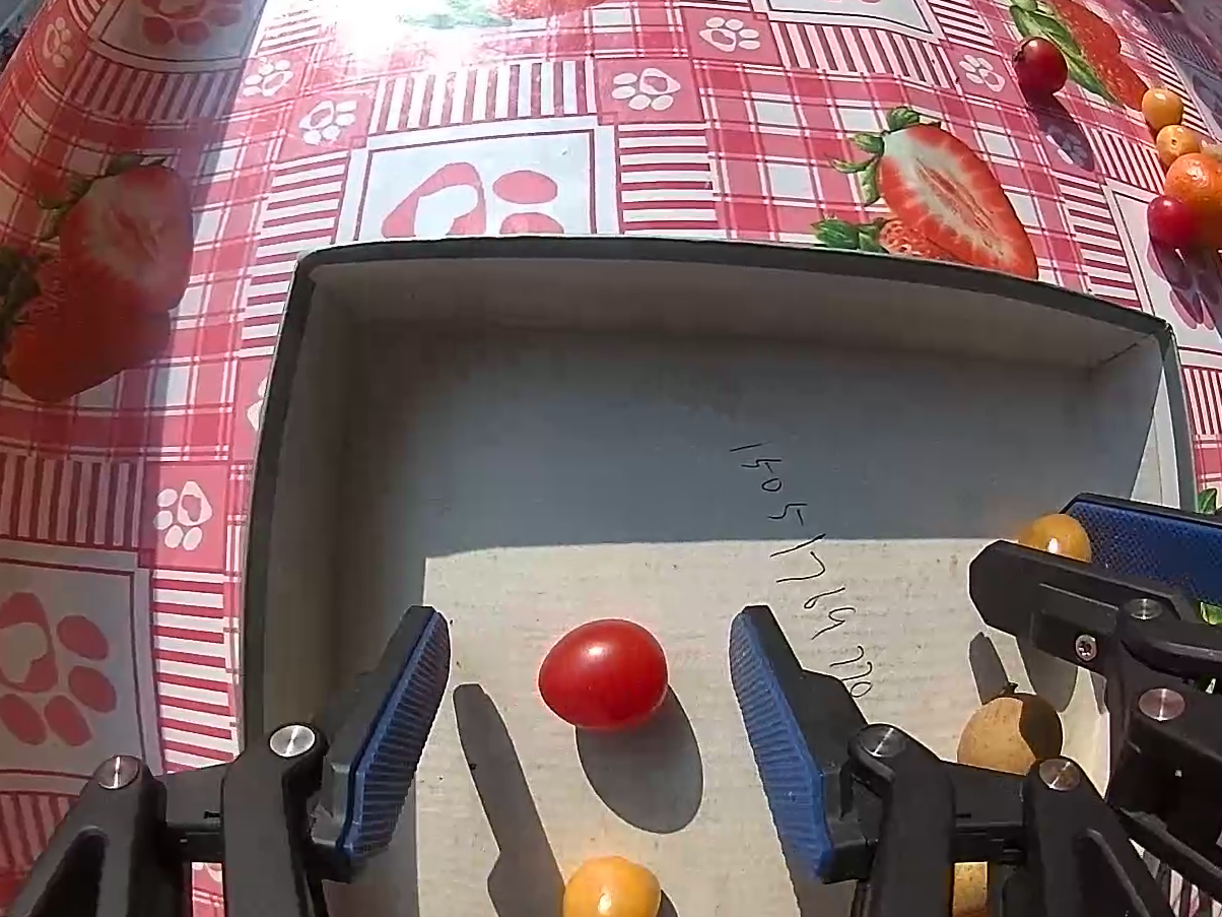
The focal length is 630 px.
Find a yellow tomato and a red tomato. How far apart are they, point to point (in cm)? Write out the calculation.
Yellow tomato: at (613, 898), depth ≈ 10.2 cm
Red tomato: at (602, 677), depth ≈ 10.8 cm
Offset in the image plane ≈ 4.8 cm
Depth offset = 10.8 - 10.2 = 0.6 cm
Distance = sqrt(offset in the image plane^2 + depth offset^2) = sqrt(4.8^2 + 0.6^2) = 4.8 cm
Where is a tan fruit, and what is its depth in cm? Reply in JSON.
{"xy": [1014, 732], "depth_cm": 10.1}
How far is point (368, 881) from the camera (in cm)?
11.8
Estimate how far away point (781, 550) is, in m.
0.129
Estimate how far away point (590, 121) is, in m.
0.157
